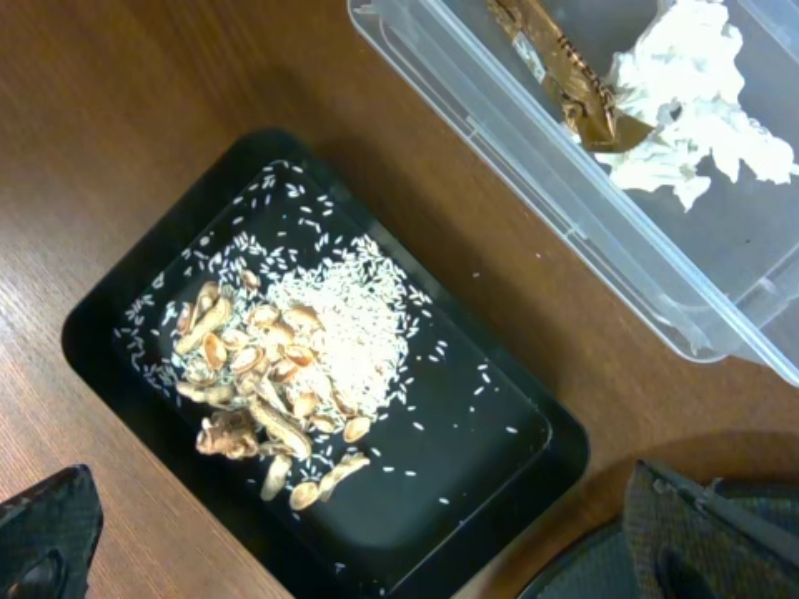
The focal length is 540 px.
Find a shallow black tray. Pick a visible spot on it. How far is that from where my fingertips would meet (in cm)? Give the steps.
Where the fingertips would meet: at (361, 493), depth ~ 9.5 cm
Shallow black tray: at (385, 541), depth ~ 34.4 cm
Ahead = object depth - fingertip depth = 34.4 - 9.5 = 24.9 cm
Right of the fingertips ~ 1.3 cm
Down from the fingertips ~ 11.9 cm
Straight-line distance = sqrt(ahead**2 + right**2 + down**2) = sqrt(24.9**2 + 1.3**2 + 11.9**2) = 27.6 cm
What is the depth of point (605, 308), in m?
0.34
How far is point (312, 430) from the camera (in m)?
0.34
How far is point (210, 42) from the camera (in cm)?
34.5
